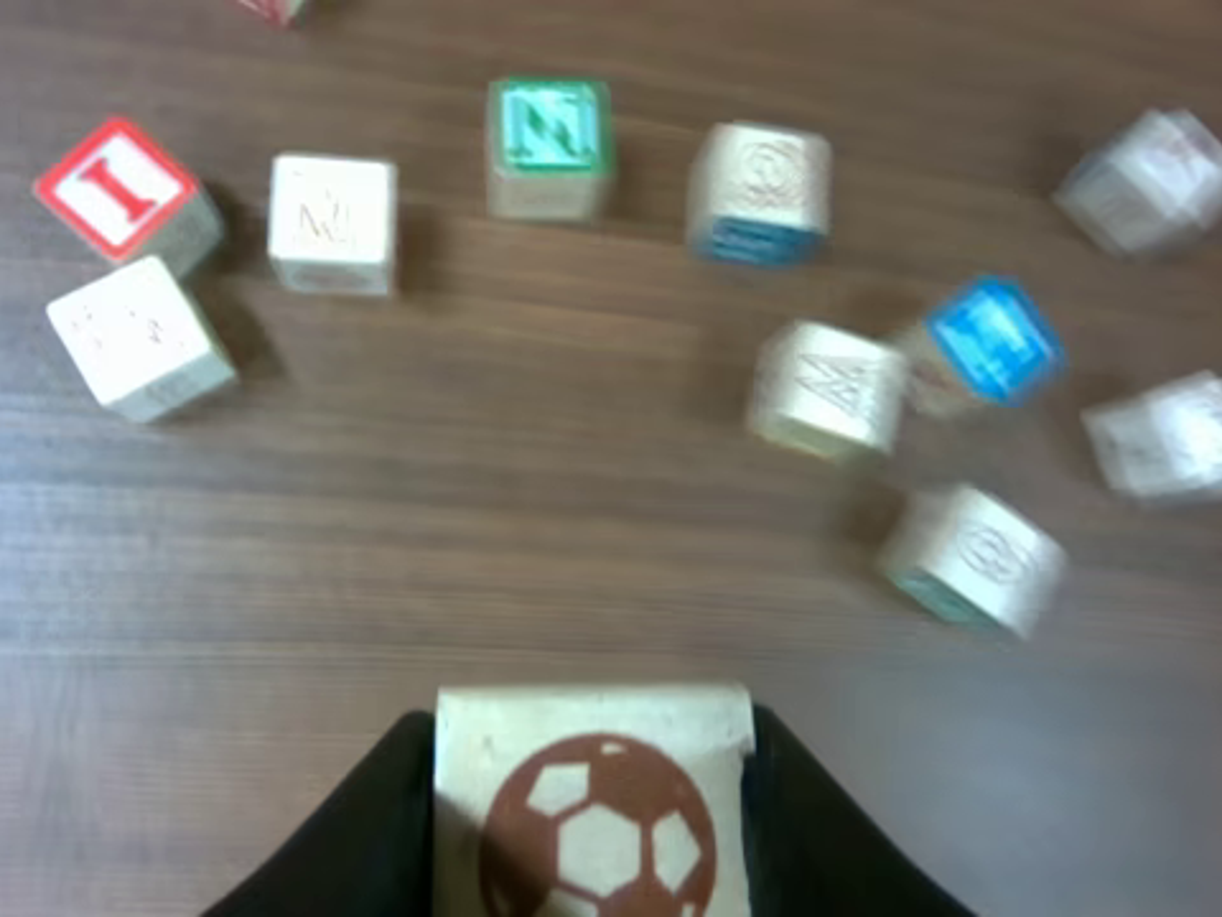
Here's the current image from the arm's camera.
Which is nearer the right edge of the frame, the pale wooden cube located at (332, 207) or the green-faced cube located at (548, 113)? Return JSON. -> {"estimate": "the green-faced cube"}
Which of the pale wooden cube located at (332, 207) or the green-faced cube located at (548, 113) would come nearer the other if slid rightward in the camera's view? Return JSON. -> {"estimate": "the pale wooden cube"}
